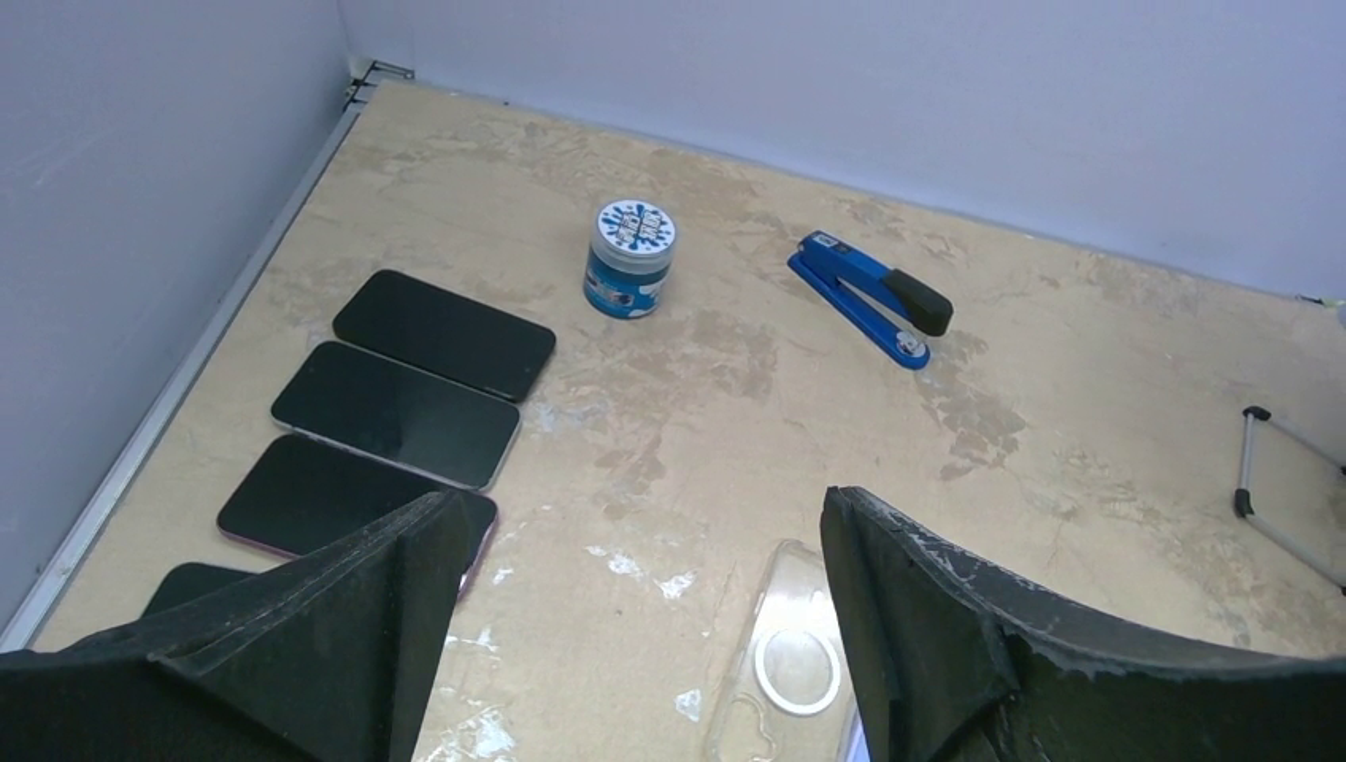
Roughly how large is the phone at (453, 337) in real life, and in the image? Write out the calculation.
Real size ≈ 14.5 cm
Opposite edges: (351, 299), (542, 370)
Apparent size = √((542 - 351)² + (370 - 299)²) = 204 px
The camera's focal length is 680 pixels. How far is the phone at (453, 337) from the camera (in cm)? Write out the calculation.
Distance = focal length × real size / apparent size = 680 × 14.5 / 204 = 48.3 cm
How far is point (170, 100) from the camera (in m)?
0.414
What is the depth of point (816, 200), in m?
0.693
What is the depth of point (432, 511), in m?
0.126
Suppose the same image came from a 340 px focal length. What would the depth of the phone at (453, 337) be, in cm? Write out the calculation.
Distance = focal length × real size / apparent size = 340 × 14.5 / 204 = 24.2 cm
